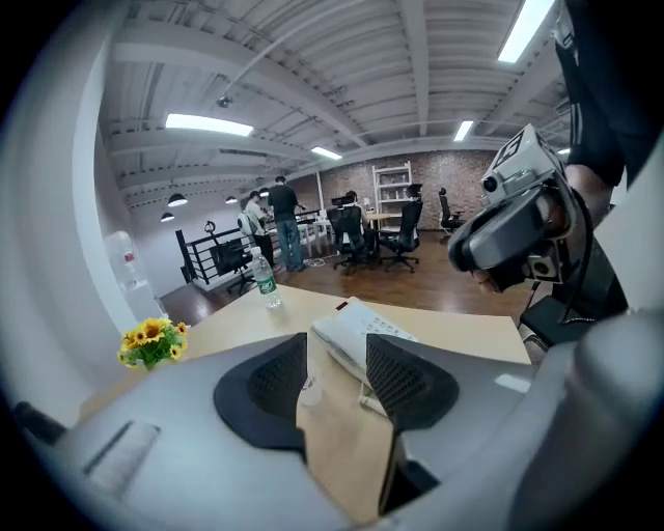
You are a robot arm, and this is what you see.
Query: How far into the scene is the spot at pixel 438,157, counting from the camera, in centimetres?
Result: 338.1 cm.
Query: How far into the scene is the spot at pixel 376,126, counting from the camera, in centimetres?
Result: 297.8 cm.
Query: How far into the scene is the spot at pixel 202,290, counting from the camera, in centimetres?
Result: 259.1 cm.
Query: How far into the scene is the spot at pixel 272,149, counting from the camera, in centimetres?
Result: 321.2 cm.
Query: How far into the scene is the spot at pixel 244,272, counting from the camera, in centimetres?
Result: 260.3 cm.
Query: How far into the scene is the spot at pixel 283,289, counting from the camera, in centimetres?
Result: 67.4 cm.
